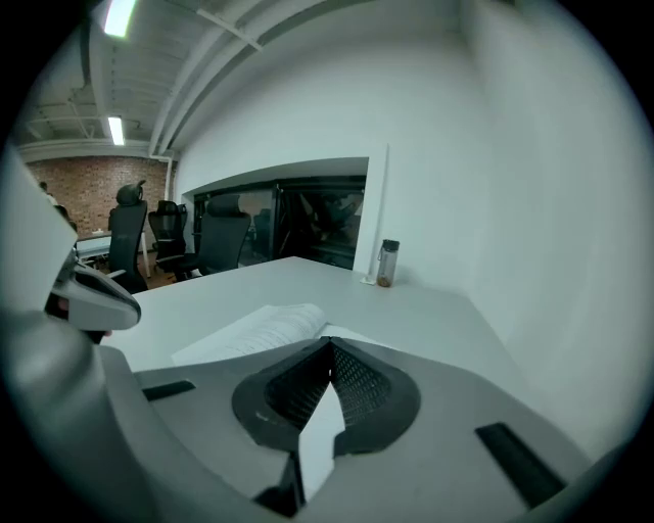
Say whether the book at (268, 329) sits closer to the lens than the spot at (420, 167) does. Yes
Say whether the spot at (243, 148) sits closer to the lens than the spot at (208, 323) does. No
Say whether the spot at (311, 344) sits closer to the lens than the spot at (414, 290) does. Yes
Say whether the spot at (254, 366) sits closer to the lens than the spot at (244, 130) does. Yes
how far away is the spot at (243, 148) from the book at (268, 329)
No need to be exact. 160 centimetres
